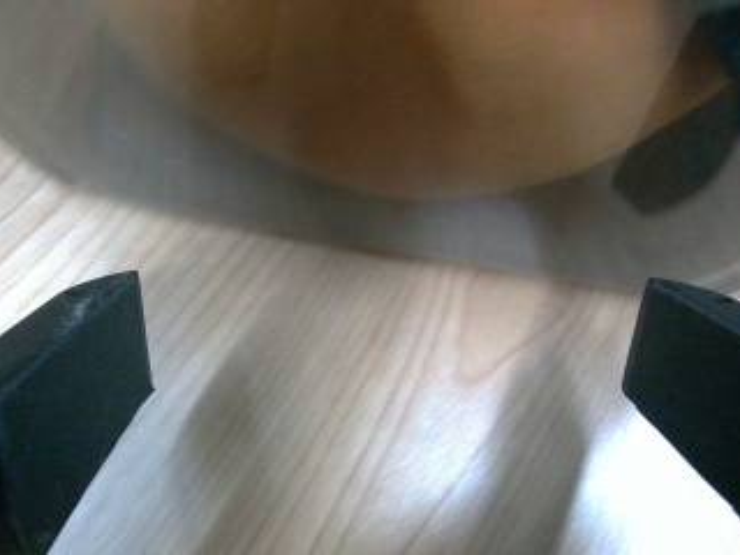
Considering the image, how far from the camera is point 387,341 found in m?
0.116

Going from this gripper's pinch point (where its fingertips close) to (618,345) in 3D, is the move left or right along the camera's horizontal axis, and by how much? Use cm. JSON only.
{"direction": "right", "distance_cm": 5.5}

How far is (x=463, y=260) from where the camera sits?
0.125 m

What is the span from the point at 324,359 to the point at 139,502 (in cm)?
4.8

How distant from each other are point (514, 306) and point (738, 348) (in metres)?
0.053

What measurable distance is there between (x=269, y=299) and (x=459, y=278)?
46mm

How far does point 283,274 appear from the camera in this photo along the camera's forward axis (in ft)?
0.399

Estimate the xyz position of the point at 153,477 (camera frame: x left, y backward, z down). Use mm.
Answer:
(45, -101, 42)

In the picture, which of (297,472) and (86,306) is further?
(297,472)

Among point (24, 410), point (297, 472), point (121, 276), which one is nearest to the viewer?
point (24, 410)

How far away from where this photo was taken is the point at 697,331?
0.256 feet

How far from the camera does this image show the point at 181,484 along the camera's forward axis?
0.332 feet

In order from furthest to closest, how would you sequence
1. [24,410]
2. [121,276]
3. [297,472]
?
1. [297,472]
2. [121,276]
3. [24,410]

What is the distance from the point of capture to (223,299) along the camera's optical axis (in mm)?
118

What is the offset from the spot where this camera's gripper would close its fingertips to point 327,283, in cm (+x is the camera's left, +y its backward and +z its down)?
(1.3, -0.8, -0.6)

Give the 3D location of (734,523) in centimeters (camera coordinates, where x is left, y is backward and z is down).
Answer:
(-7.4, -10.6, 5.0)

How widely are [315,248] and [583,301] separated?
66 millimetres

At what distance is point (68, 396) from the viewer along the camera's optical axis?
0.216 feet

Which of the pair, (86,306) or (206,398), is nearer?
(86,306)

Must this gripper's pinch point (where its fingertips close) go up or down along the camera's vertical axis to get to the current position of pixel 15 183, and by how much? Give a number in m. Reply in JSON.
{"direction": "up", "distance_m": 0.033}

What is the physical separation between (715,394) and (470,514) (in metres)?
0.051

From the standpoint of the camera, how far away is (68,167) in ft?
0.406

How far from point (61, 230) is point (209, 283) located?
4.2 cm

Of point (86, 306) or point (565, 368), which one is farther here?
point (565, 368)

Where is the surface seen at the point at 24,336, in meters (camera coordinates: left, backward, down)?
(0.047, -0.065, 0.008)

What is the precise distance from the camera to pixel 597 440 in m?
0.111

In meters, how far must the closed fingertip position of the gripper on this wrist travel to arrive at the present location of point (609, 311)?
0.055
